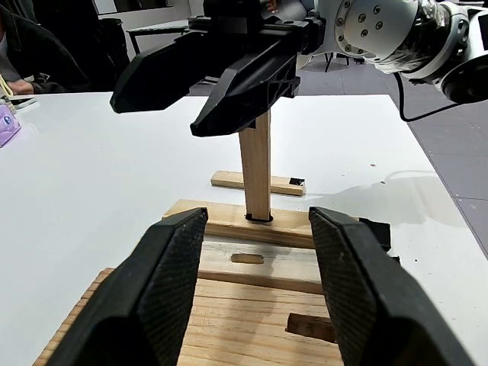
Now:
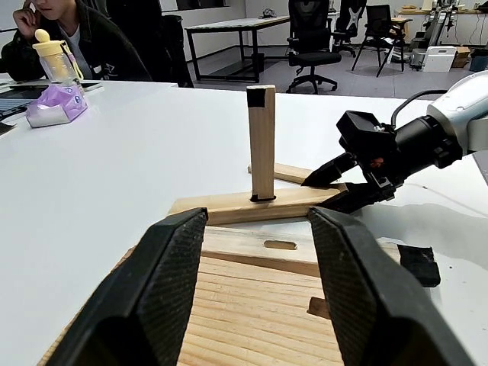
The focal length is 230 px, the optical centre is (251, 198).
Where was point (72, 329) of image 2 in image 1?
on the gripper
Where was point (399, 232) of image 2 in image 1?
hidden
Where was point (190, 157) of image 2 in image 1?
[146, 173]
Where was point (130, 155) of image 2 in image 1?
[76, 177]
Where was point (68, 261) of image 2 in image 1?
[14, 314]
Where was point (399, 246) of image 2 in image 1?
hidden
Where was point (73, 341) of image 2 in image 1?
on the gripper
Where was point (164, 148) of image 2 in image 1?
[115, 165]
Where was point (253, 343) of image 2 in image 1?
out of view
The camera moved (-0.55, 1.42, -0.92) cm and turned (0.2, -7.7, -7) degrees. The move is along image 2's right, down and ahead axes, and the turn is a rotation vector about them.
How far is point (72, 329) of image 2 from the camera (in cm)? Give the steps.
Same point in image 1: it moves with the camera, so can't triangulate
Depth ≈ 4.6 cm
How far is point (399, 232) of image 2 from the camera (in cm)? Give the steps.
Same point in image 1: hidden, so can't triangulate
Depth ≈ 25.0 cm
